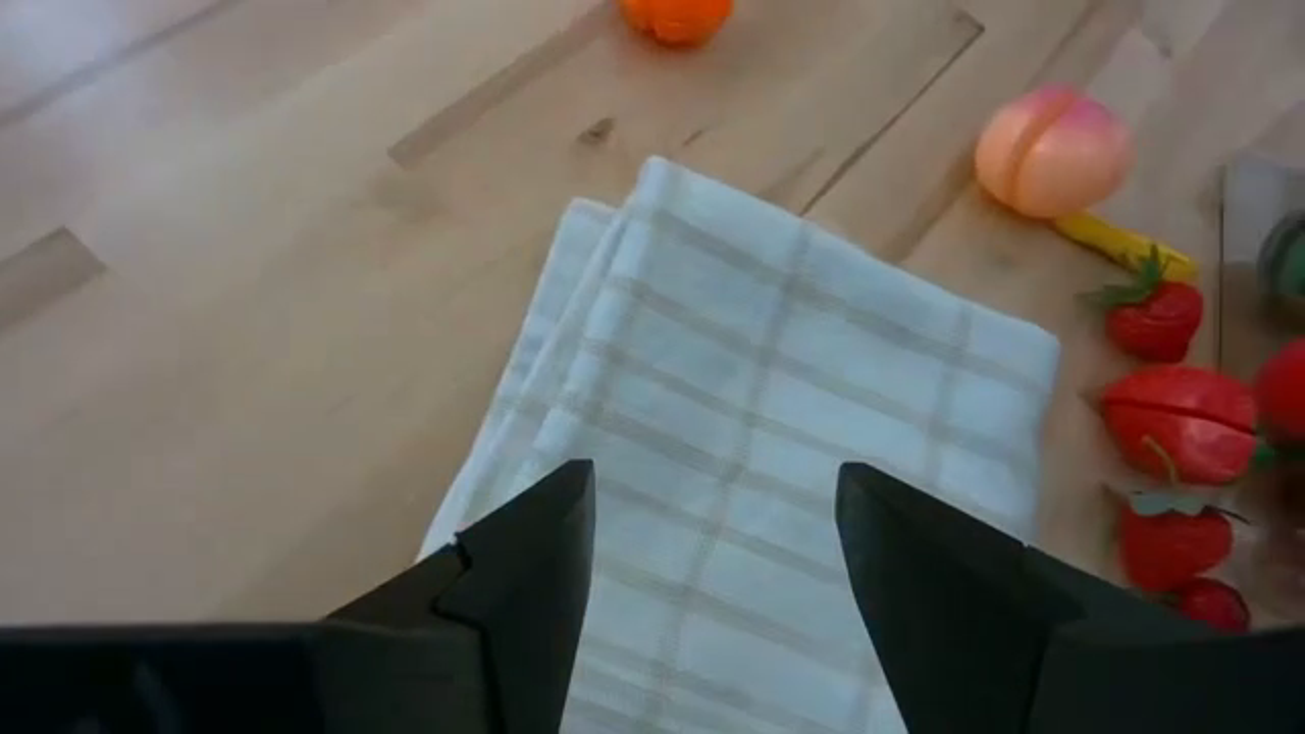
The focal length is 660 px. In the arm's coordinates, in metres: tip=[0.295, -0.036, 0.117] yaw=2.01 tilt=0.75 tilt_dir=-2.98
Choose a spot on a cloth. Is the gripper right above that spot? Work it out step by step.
Cloth: at (775, 449)
Spot straight below the gripper: (616, 548)
Offset right in the picture ≈ 0.050 m
Offset up in the picture ≈ 0.031 m
Picture right, in the arm's axes = (cos(yaw), sin(yaw)) = (cos(2.01), sin(2.01)) = (-0.425, 0.905)
Picture up, in the arm's axes = (-sin(yaw), cos(yaw)) = (-0.905, -0.425)
Move = offset right × picture right + offset up × picture up = 0.050 × (-0.425, 0.905) + 0.031 × (-0.905, -0.425) = (-0.049, 0.032) m
Target = tip + move = (0.295, -0.036) + (-0.049, 0.032) = (0.246, -0.004) m
Distance to move = √((-0.049)² + 0.032²) = 0.059 m
Lined up (within 0.02 m)? 0.059 ≥ 0.02, so no
